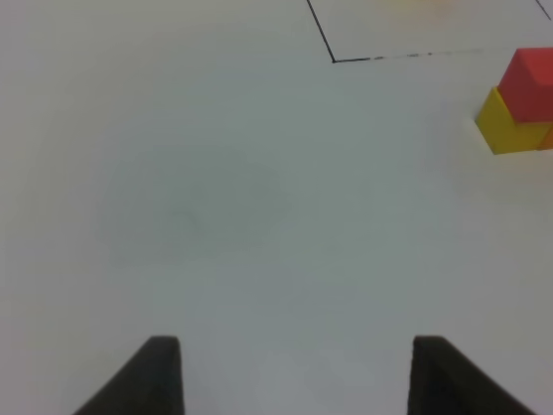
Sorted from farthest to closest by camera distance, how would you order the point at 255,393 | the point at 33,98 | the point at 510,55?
the point at 510,55, the point at 33,98, the point at 255,393

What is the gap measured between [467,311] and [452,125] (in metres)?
0.169

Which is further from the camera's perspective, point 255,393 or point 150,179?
point 150,179

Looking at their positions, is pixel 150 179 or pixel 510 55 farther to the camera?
pixel 510 55

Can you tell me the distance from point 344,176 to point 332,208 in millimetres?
34

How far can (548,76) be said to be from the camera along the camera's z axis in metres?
0.432

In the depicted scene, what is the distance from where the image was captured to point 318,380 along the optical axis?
1.197ft

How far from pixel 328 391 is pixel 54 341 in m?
0.169

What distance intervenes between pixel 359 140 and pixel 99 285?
227 millimetres

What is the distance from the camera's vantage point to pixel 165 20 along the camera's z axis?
561mm

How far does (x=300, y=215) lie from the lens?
43.7 cm

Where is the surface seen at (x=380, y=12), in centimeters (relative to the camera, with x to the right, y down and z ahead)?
(10.1, -18.8, 58.5)

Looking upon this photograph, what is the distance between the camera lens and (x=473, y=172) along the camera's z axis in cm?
46.9

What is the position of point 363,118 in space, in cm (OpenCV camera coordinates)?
(7.2, -7.3, 49.8)

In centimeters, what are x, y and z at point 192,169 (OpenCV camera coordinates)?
(-6.4, -2.9, 45.8)

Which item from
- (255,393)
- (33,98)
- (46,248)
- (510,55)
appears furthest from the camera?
(510,55)

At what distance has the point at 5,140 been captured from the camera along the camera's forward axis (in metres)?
0.467

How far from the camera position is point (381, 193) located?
45.3 cm

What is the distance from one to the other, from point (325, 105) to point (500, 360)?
0.241 metres

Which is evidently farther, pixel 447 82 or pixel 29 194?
pixel 447 82

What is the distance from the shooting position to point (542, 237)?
0.436 m

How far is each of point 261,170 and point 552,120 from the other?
0.222 meters

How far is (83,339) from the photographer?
1.226 feet
